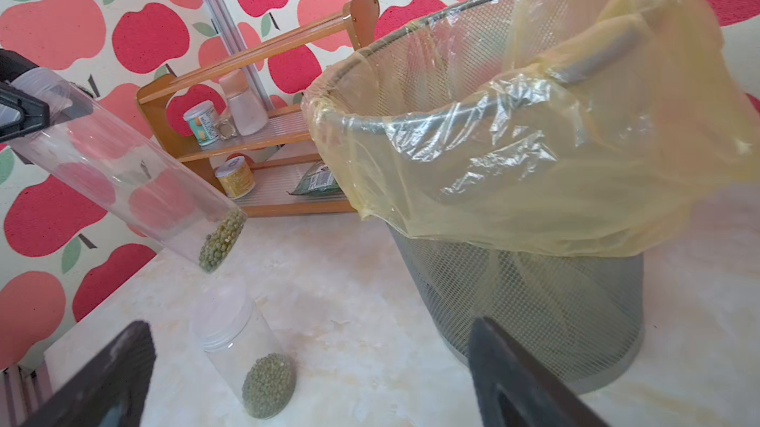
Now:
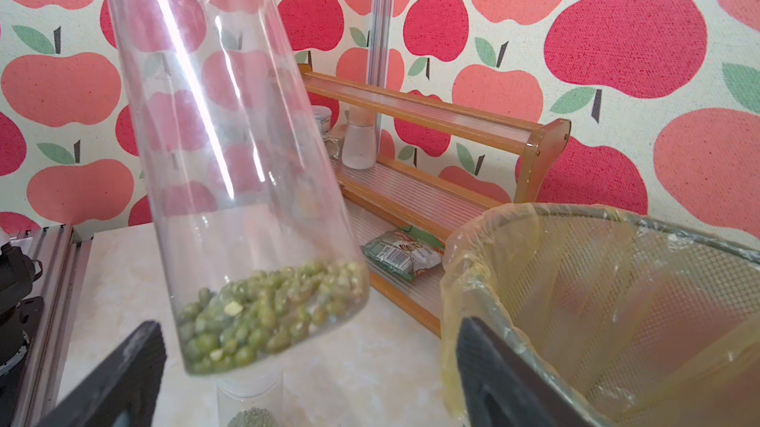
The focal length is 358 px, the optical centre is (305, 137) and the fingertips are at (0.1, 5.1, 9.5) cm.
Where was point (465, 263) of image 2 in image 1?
[313, 105]
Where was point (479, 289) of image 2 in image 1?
[326, 112]
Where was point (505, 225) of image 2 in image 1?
[345, 74]
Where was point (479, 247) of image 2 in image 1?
[321, 93]
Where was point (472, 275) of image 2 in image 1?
[319, 109]
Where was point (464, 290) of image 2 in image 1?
[318, 120]
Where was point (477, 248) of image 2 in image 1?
[320, 94]
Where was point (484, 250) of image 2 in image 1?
[330, 95]
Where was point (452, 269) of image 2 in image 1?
[309, 115]
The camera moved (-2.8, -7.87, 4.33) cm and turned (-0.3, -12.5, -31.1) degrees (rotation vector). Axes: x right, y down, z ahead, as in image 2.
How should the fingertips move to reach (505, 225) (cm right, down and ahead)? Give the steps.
Same point in image 1: (345, 74)
Lens distortion: small, but non-square pixels can throw off triangulation
Depth by eye ≈ 29.2 cm
Right of the camera ≈ 16.3 cm
Down from the camera ≈ 6.7 cm
From the fingertips = (right, down, depth) - fingertips = (16.3, 6.7, 29.2) - (0.1, 5.1, 9.5) = (16.2, 1.6, 19.7) cm
Between the fingers? no
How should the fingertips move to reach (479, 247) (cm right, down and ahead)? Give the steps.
Same point in image 1: (321, 93)
Lens distortion: small, but non-square pixels can throw off triangulation
Depth by eye ≈ 25.1 cm
Right of the camera ≈ 12.1 cm
Down from the camera ≈ 7.2 cm
From the fingertips = (right, down, depth) - fingertips = (12.1, 7.2, 25.1) - (0.1, 5.1, 9.5) = (12.0, 2.1, 15.6) cm
Between the fingers? no
